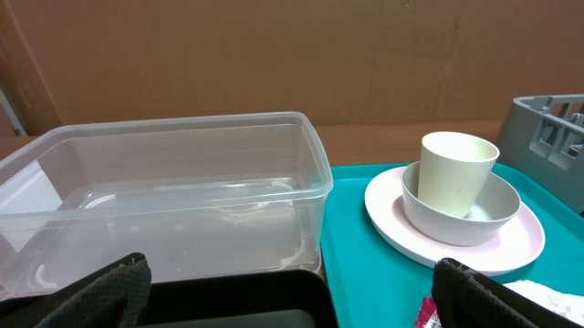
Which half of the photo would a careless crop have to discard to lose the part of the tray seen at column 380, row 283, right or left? Right
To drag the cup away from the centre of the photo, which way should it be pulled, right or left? Right
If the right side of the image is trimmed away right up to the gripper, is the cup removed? Yes
